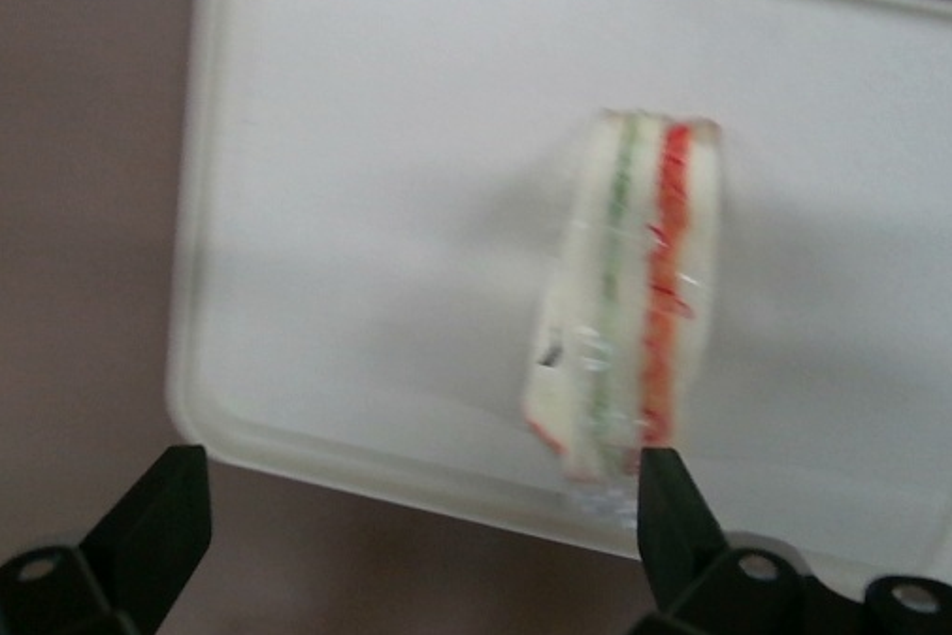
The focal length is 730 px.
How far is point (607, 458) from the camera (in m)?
0.293
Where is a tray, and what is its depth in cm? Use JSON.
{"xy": [345, 138], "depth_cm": 31.8}
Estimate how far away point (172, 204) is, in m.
0.337
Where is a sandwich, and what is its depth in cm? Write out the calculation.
Location: (630, 296)
Edges: (583, 481), (673, 121)
Span in the image = sqrt((673 - 583)^2 + (481 - 121)^2) = 371 px
Physical span ≈ 15.0 cm
Distance from the camera = focal length * physical span / span in the image = 730 * 15.0 / 371 = 29.5 cm
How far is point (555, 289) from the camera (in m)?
0.304
